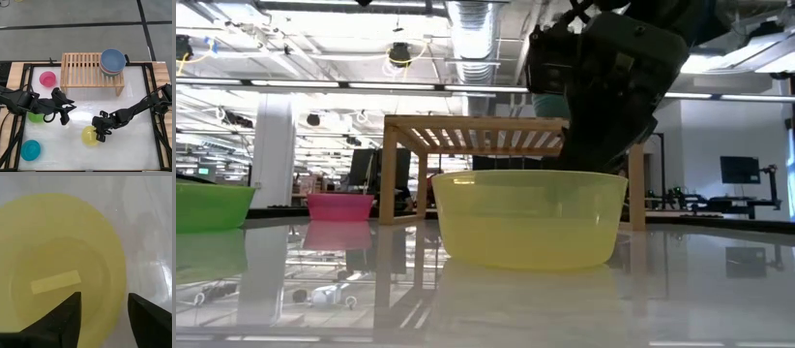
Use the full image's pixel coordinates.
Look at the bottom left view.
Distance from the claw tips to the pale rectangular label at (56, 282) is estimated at 6.3 cm.
